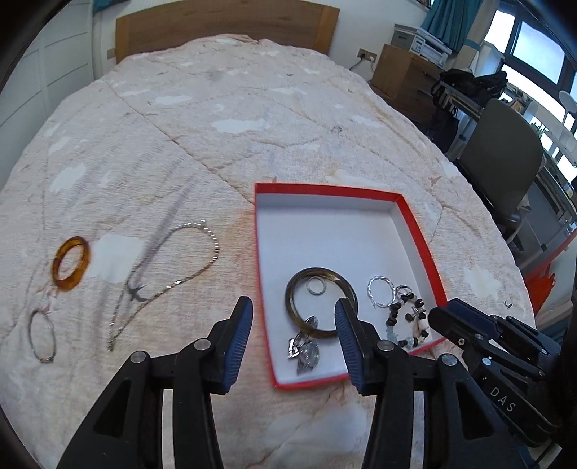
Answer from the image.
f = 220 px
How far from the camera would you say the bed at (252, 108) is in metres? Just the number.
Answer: 0.453
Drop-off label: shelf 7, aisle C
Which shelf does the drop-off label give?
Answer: The label gives shelf 7.
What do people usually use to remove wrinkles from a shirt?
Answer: An iron.
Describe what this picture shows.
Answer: Black gripper fingers reach over a bed with a pale patterned cover, where bracelets and other jewellery lie loose and inside a white tray with a red rim.
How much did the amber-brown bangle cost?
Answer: Can't tell from the photo.
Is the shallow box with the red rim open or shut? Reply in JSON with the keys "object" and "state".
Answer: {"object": "shallow box with red rim", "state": "open"}
